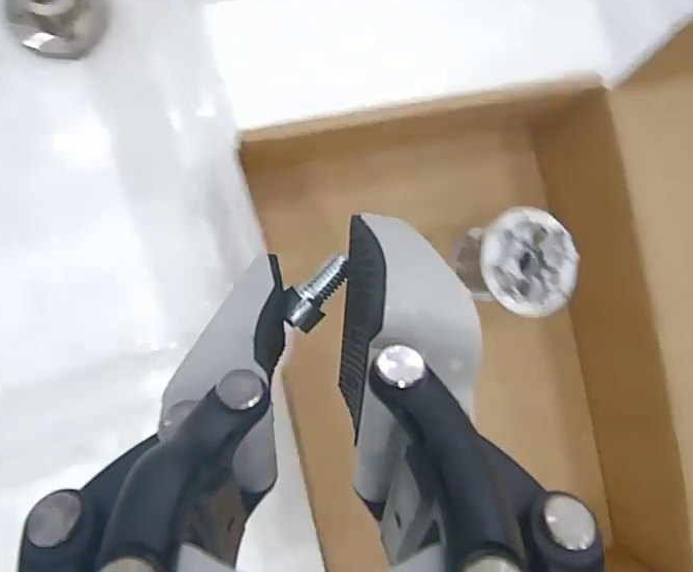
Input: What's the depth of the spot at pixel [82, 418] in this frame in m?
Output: around 0.278 m
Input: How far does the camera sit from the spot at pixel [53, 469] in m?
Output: around 0.276 m
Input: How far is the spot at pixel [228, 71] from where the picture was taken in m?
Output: around 0.284 m
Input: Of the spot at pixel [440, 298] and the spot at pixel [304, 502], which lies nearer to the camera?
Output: the spot at pixel [440, 298]
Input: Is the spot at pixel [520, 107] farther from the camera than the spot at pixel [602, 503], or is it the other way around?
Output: the spot at pixel [602, 503]
